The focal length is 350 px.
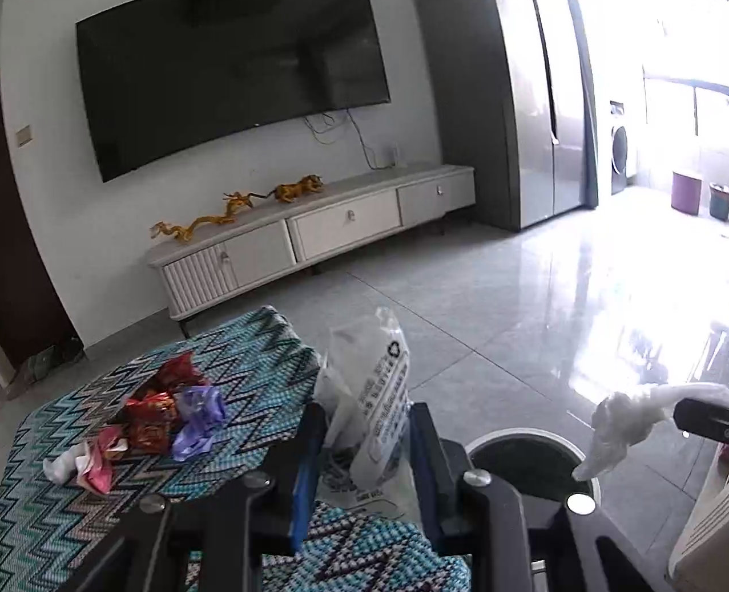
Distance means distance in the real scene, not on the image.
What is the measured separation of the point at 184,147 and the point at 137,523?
5.635 ft

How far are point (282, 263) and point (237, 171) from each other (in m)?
0.53

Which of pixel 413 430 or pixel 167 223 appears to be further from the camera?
pixel 167 223

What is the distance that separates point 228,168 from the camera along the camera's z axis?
155.6cm

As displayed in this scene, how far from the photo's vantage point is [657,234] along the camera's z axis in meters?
1.74

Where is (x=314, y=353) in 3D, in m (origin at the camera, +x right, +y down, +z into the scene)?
(-0.061, 0.069, 0.420)

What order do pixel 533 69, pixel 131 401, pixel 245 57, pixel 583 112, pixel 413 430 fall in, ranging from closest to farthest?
pixel 413 430 < pixel 131 401 < pixel 245 57 < pixel 533 69 < pixel 583 112

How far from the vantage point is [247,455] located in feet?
1.01

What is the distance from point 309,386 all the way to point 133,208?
1.53m

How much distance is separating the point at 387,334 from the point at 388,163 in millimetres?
2089

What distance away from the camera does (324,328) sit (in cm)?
137.3

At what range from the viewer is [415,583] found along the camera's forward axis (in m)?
0.18

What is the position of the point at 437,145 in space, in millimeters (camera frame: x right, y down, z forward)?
(482, -1010, 2161)

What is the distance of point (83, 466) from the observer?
0.26 meters

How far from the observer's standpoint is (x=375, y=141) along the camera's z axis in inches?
76.11

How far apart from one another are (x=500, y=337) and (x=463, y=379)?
0.821 ft

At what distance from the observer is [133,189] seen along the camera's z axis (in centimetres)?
133.9

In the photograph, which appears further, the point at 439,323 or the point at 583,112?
the point at 583,112

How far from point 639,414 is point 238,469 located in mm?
329

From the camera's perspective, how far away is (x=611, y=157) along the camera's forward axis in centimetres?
219.2

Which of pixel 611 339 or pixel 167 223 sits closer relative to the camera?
pixel 611 339

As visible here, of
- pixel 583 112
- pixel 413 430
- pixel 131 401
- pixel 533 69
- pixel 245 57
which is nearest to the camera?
pixel 413 430

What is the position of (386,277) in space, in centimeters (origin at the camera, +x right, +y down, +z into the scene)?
(10.6, -8.9, 168.2)
